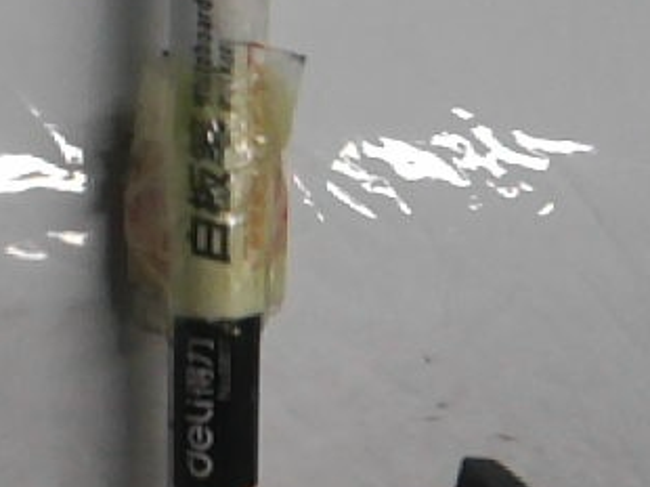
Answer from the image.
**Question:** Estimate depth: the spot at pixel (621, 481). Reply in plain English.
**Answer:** 22.8 centimeters or so.

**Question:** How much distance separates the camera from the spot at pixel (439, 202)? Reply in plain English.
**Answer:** I'd say 19.6 centimeters.

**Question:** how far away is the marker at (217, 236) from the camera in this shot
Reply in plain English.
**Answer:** About 15.6 centimeters.

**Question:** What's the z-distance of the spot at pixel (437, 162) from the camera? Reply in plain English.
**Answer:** Somewhere near 19.5 centimeters.

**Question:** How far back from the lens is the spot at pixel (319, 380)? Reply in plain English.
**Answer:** 18.8 centimeters from the camera.

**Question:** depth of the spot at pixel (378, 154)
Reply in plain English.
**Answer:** I'd estimate 18.9 centimeters.

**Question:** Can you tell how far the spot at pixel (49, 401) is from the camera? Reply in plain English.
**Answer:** Approximately 16.3 centimeters.

